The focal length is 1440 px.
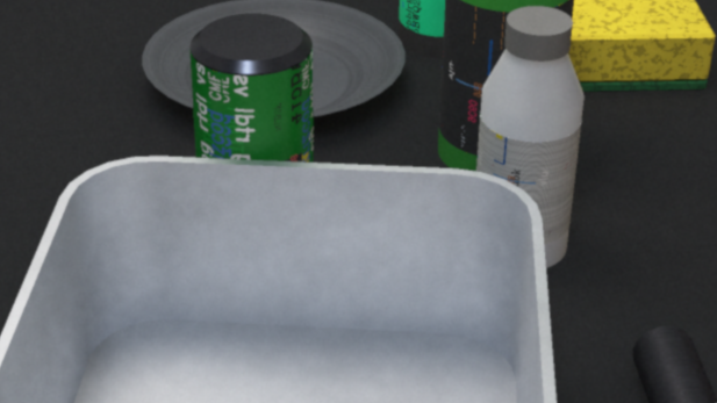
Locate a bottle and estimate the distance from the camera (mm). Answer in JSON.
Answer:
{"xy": [535, 119], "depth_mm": 662}

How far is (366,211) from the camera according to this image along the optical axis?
2.064 ft

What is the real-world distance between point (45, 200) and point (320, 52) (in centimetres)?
21.4

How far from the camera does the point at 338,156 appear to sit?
0.797 metres

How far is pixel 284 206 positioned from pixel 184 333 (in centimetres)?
8.1

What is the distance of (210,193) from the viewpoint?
2.063 feet

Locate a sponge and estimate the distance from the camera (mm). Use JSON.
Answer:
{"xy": [639, 41], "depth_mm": 843}

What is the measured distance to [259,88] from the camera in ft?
1.994

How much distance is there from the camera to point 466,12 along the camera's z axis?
0.732m

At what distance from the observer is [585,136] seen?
2.684ft

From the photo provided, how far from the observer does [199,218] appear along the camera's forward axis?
0.637 metres

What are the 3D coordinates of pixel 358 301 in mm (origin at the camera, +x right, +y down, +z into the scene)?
(0, 45, 656)

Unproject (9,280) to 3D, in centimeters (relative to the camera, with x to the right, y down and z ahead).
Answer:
(-16.9, 3.8, 69.8)

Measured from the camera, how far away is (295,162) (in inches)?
24.49
